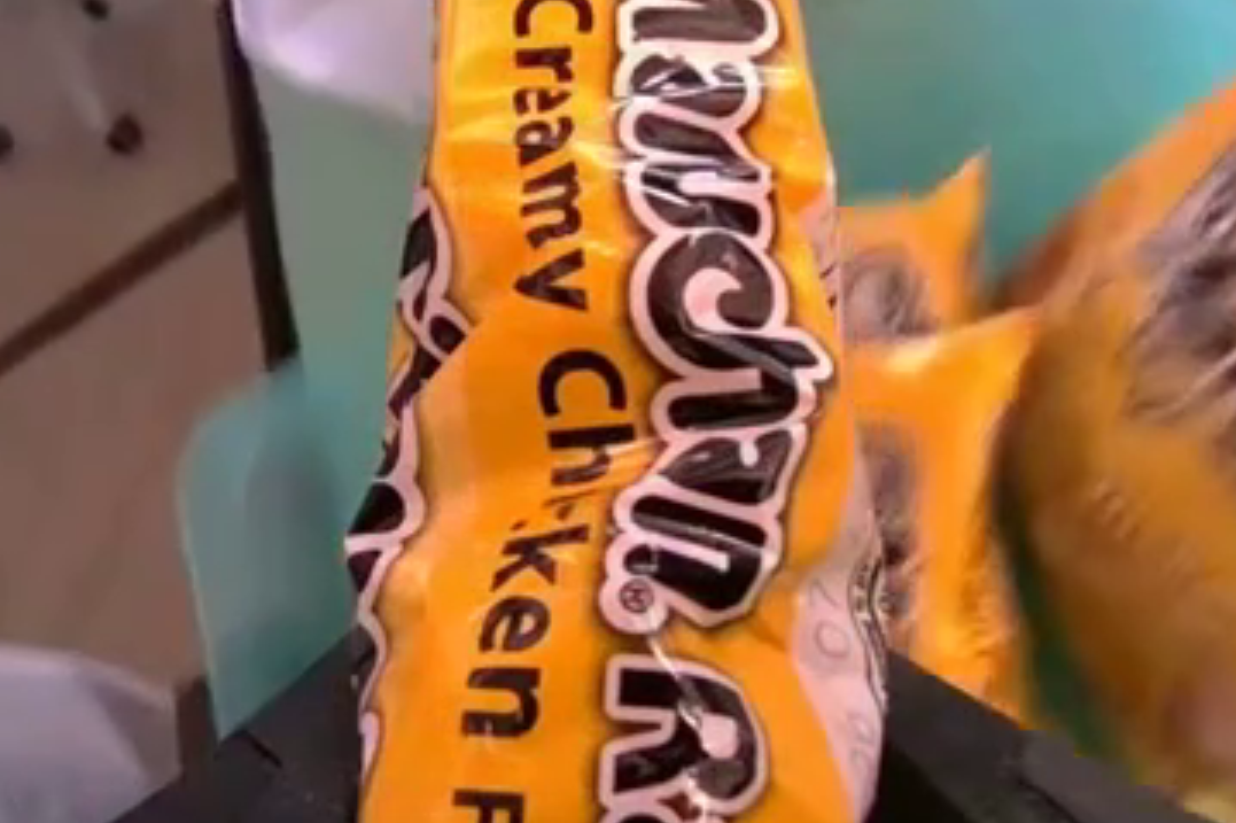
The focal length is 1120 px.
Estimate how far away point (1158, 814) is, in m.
0.064
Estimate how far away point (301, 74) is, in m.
0.341
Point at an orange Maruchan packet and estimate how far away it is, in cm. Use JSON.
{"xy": [611, 542], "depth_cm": 6.6}
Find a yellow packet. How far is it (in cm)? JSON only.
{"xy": [931, 435], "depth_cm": 16.5}
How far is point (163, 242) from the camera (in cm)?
167.4
